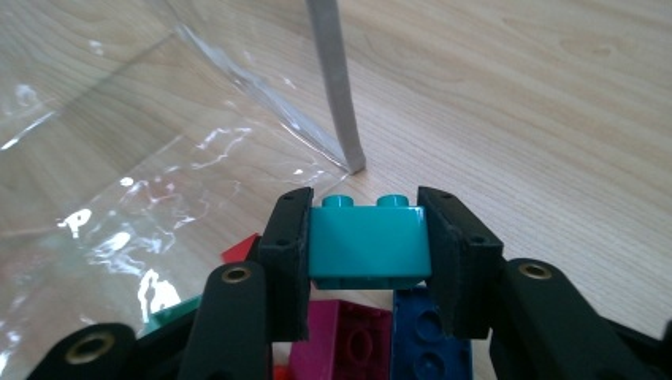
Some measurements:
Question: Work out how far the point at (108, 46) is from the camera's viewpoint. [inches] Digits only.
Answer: 10.9

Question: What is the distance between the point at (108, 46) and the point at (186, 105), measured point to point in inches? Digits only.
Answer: 4.3

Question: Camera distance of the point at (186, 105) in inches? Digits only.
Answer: 9.2

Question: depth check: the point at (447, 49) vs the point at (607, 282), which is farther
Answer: point at (447, 49)

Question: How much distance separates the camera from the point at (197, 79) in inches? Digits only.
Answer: 9.6

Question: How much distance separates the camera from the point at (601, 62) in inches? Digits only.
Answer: 8.0

